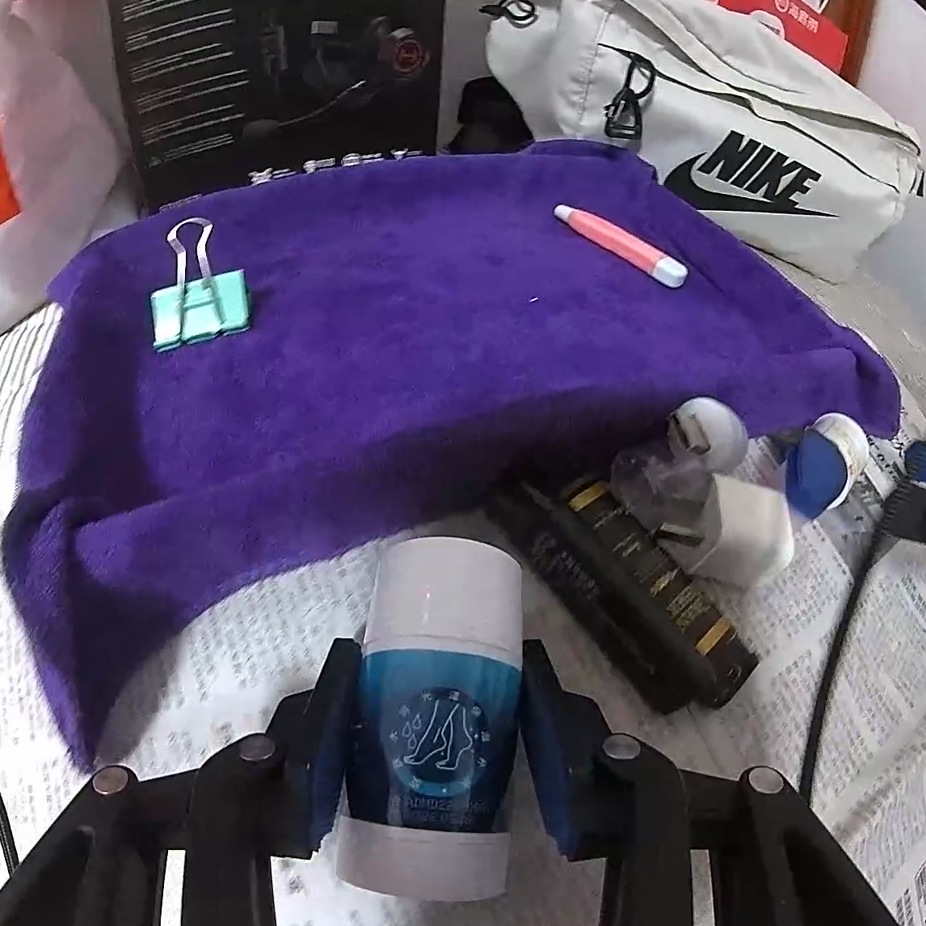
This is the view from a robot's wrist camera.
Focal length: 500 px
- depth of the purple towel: 19 centimetres
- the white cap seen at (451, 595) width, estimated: 3 centimetres
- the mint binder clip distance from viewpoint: 18 centimetres
